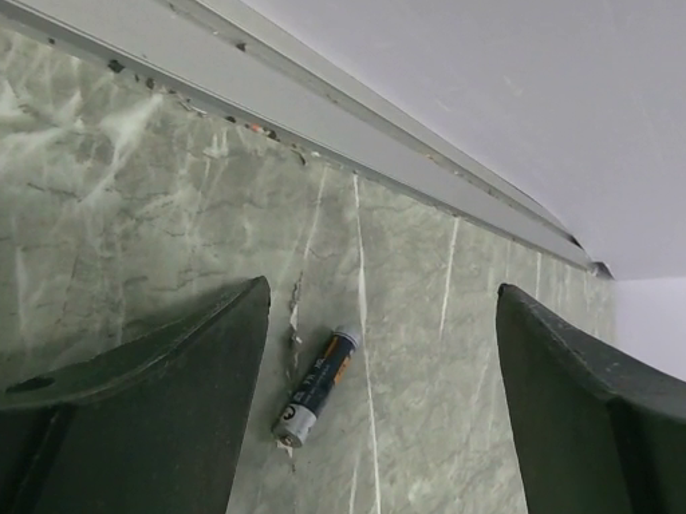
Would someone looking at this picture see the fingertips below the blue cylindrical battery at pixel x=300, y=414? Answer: No
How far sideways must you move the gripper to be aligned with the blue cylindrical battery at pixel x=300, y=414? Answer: Left by 2.4 centimeters
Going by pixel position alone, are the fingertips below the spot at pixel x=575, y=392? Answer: No
